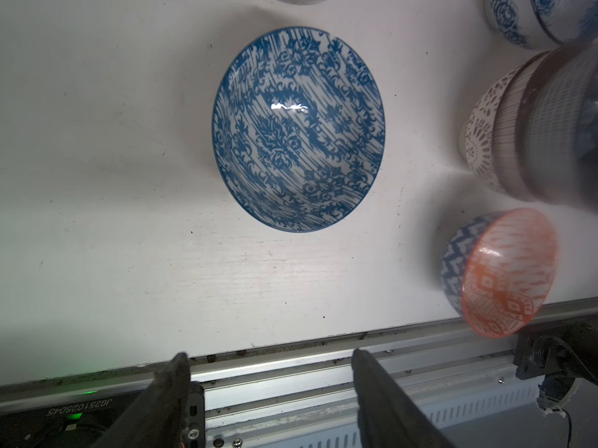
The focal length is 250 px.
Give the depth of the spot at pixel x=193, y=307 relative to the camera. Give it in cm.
21.2

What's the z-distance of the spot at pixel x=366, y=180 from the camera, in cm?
18.6

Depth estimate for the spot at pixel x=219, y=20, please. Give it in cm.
18.1

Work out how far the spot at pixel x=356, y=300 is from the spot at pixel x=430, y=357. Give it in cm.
13.5

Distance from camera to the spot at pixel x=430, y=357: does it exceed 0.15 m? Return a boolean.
True

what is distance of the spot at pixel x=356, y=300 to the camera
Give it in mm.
270

